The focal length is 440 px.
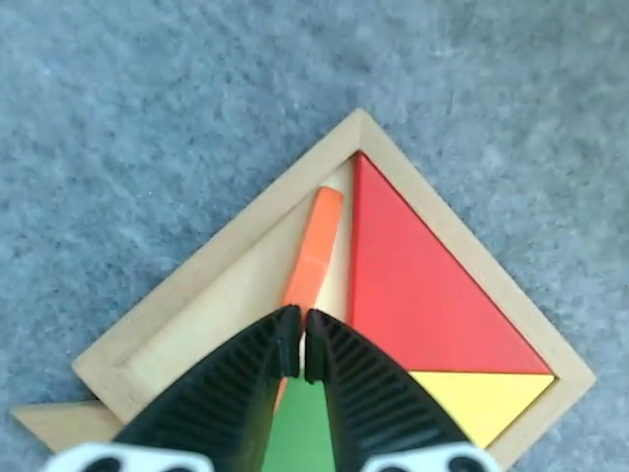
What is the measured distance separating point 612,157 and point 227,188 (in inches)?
5.30

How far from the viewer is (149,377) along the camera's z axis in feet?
0.46

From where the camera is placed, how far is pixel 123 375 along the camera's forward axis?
0.14 metres

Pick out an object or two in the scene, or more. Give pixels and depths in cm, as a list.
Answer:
- tray [228,245]: 13.9 cm

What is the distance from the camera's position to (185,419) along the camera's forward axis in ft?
0.27

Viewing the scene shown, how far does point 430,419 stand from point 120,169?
0.397 ft

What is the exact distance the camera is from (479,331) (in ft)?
0.48

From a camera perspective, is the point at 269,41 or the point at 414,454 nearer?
the point at 414,454

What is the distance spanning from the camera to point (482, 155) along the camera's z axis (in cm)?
15.4

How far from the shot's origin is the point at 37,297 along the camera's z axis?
0.15 meters

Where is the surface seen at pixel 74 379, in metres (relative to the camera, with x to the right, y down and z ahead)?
(-0.085, 0.048, 0.150)

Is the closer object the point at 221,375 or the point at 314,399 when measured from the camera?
the point at 221,375

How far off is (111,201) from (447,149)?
11.4cm

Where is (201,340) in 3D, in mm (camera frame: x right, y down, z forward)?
(-40, 34, 144)

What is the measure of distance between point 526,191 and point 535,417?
0.252 ft

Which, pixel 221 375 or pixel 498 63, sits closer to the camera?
pixel 221 375

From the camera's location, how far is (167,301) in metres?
0.14

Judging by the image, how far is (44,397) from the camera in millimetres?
150
